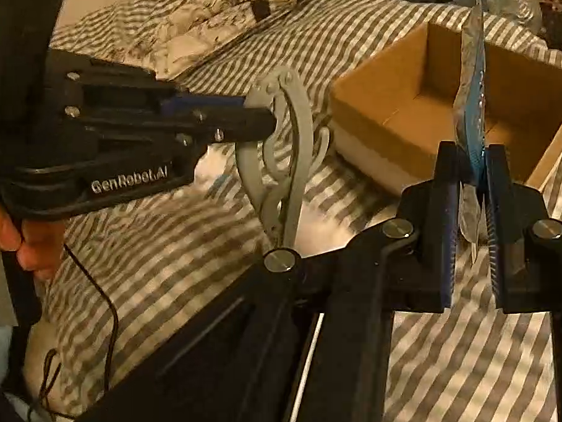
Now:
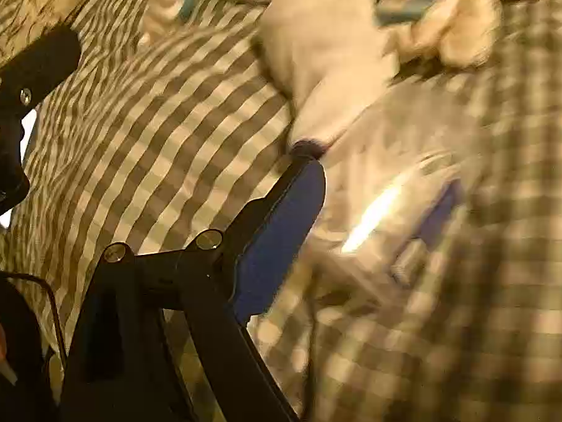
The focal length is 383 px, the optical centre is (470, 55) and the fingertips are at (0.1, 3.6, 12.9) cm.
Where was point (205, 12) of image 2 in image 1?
[229, 194]
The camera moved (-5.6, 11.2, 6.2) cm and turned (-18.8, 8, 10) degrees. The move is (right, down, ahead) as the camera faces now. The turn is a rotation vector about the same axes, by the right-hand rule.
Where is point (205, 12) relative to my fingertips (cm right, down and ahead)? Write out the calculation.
In image 1: (229, 194)
Lens distortion: too large to triangulate
Depth ≈ 24.5 cm
Right of the camera ≈ -20.7 cm
Down from the camera ≈ -3.3 cm
Offset = (right, down, depth) - fingertips = (-20.7, -3.3, 24.5) - (0.1, 3.6, 12.9) = (-20.8, -6.9, 11.6) cm
Between the fingers? no
